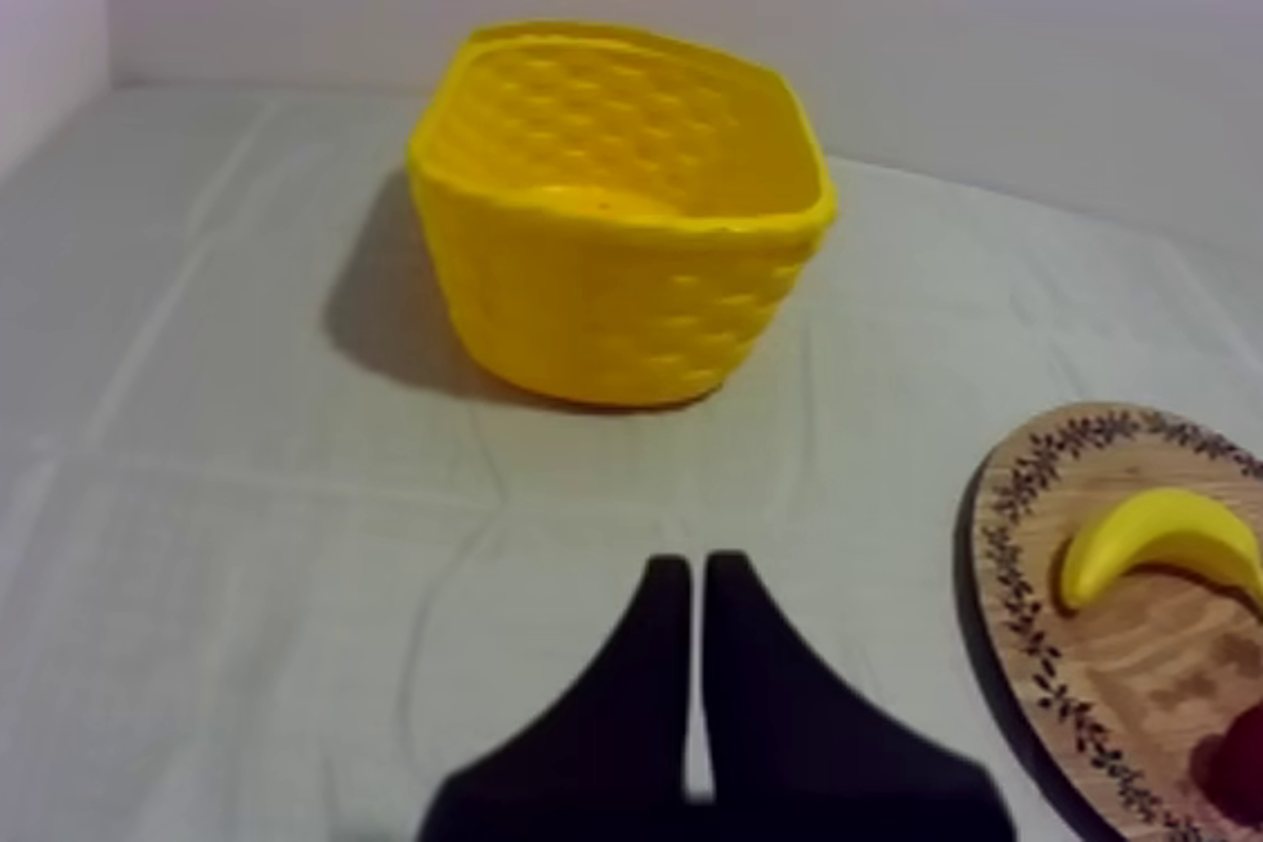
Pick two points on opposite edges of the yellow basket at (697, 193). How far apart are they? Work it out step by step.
Real size ≈ 17.1 cm
Edge pixels: (409, 163), (801, 268)
Size in pixels = √((801 - 409)² + (268 - 163)²) = 406 px
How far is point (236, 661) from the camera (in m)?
0.276
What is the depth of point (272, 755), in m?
0.254
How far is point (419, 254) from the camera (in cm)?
48.2
